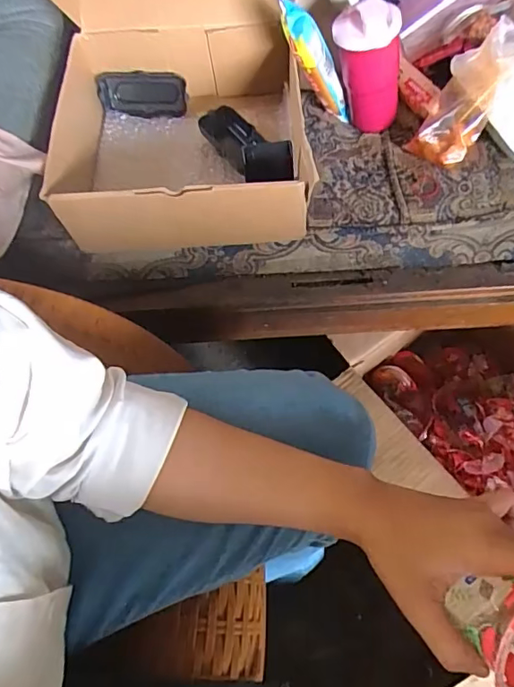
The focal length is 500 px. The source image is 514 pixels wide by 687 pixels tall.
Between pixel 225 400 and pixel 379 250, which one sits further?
pixel 379 250

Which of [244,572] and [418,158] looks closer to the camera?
[244,572]

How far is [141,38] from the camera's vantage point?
600 mm

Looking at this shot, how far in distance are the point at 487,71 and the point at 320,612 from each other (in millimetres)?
732

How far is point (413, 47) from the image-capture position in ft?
2.156

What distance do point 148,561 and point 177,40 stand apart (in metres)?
0.568

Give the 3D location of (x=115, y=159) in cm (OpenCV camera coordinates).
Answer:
(-18.4, -24.0, 64.8)

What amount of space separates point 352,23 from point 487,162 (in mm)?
229

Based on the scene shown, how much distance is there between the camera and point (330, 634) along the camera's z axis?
699mm

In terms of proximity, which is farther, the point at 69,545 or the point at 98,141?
the point at 98,141

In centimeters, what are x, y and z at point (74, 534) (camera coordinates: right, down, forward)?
(-13.1, 13.7, 37.0)

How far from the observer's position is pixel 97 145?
648 mm

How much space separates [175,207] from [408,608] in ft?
1.289

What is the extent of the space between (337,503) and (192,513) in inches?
3.98

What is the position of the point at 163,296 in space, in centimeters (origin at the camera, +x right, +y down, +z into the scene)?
(-11.2, -5.6, 60.1)

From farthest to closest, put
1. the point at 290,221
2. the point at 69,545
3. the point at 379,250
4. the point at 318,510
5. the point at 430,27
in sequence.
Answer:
the point at 430,27
the point at 379,250
the point at 290,221
the point at 69,545
the point at 318,510

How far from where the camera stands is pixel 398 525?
30.6 cm

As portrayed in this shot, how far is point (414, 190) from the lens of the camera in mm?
582

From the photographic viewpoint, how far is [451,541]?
28.7 cm

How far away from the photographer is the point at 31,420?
0.288 metres

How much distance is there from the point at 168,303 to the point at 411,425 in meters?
0.382

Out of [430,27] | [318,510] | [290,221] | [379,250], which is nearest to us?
[318,510]

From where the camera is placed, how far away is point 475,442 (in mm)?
691
